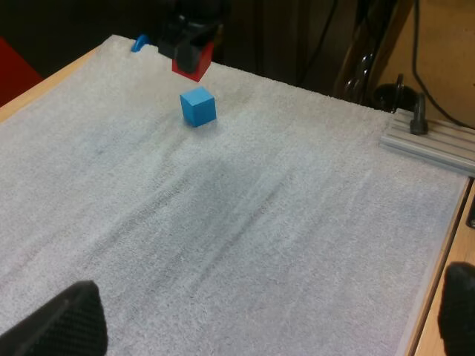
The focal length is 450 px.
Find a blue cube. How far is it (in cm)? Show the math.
Pixel: (198, 107)
Edge pixels: (192, 89), (205, 123)
Apparent size = √((205 − 192)² + (123 − 89)²) = 36 px
Physical size ≈ 4.6 cm
Depth = focal length × physical size / apparent size = 450 × 4.6 / 36 = 57.5 cm
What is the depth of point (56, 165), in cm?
51.7
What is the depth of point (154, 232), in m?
0.45
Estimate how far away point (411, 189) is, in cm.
49.2
